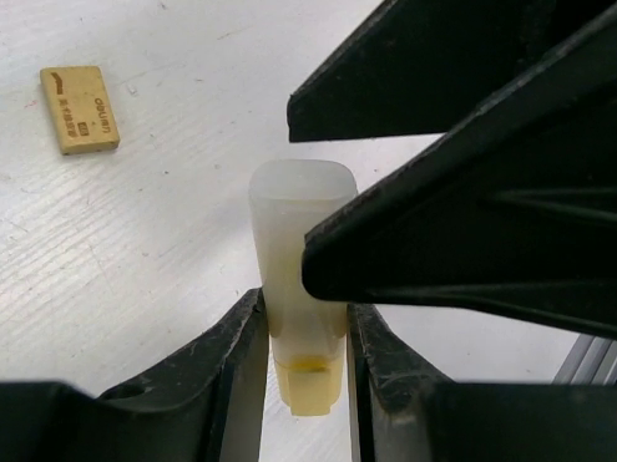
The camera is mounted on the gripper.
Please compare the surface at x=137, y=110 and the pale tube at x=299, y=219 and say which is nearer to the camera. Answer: The pale tube at x=299, y=219.
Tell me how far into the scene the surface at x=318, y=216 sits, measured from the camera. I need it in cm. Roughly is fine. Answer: 10 centimetres.
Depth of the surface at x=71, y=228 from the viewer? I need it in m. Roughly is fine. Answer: 0.20 metres.
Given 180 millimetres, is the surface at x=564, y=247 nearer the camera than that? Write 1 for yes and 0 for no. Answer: 1
